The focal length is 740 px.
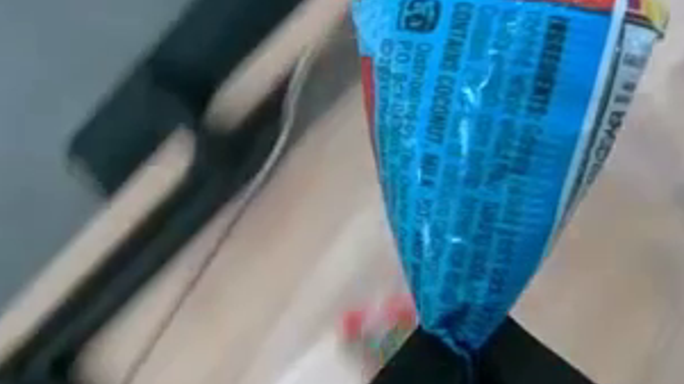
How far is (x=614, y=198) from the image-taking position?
307 mm

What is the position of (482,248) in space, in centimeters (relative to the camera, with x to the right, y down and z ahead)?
(1.7, 0.7, 8.6)

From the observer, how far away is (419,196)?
88 millimetres

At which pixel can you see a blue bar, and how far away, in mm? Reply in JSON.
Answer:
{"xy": [494, 98], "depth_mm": 85}

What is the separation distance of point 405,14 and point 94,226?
0.324 metres

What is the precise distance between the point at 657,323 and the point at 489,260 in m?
0.243

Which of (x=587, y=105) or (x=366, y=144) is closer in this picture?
(x=587, y=105)

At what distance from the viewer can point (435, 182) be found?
87mm

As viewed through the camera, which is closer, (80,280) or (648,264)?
(648,264)

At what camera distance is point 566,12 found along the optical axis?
82 mm

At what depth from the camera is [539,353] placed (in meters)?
0.086

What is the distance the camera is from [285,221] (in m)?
0.358

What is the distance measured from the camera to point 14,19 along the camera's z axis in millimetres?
1411

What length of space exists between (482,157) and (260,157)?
275 millimetres

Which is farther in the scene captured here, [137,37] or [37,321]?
[137,37]

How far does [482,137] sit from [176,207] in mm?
288

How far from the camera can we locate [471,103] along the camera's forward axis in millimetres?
85

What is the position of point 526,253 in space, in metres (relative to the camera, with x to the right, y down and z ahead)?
(0.022, 0.007, 0.086)
